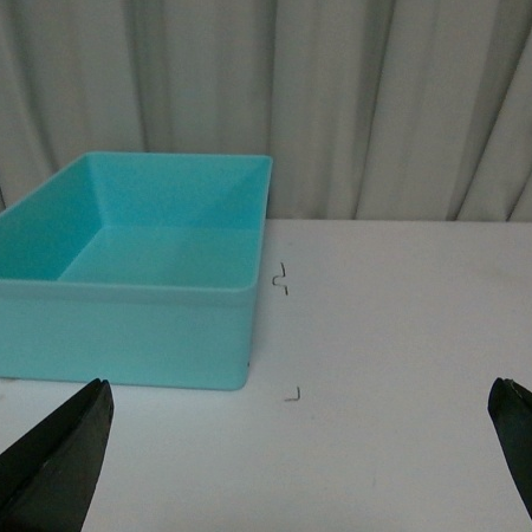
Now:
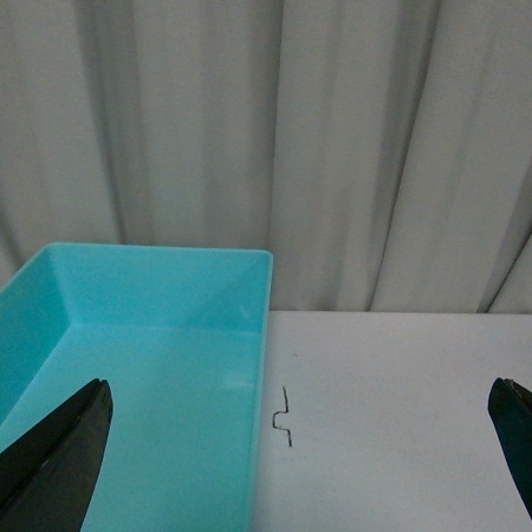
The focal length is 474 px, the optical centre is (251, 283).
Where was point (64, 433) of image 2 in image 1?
on the gripper
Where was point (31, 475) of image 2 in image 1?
on the gripper
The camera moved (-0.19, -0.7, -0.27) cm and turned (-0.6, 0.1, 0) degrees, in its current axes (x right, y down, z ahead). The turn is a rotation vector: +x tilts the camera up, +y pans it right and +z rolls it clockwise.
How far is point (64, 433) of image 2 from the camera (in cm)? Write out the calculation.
In image 1: it moves with the camera, so can't triangulate
Depth by eye ≈ 8.0 cm
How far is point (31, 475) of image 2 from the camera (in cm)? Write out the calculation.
In image 1: it moves with the camera, so can't triangulate
Depth by eye ≈ 7.0 cm
